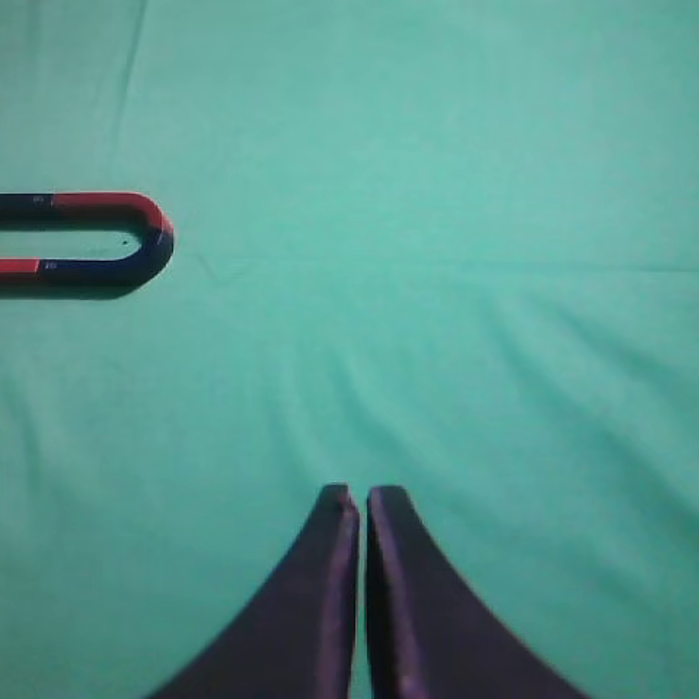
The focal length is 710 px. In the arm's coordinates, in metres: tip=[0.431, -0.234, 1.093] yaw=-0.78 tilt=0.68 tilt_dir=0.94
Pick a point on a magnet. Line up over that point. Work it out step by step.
Magnet: at (112, 267)
Going straight down, the gripper lands at: (410, 491)
Gap right in the picture: about -0.193 m
Gap up in the picture: about 0.148 m
Picture right, in the arm's axes = (cos(yaw), sin(yaw)) = (cos(-0.78), sin(-0.78)) = (0.711, -0.703)
Picture up, in the arm's axes = (-sin(yaw), cos(yaw)) = (0.703, 0.711)
Move = gap right * picture right + gap up * picture up = -0.193 * (0.711, -0.703) + 0.148 * (0.703, 0.711) = (-0.033, 0.241) m
Target = tip + move = (0.431, -0.234) + (-0.033, 0.241) = (0.398, 0.007) m
Distance to move = sqrt((-0.033)^2 + 0.241^2) = 0.243 m
Lined up already (within 0.02 m)? 0.243 >= 0.02, so no
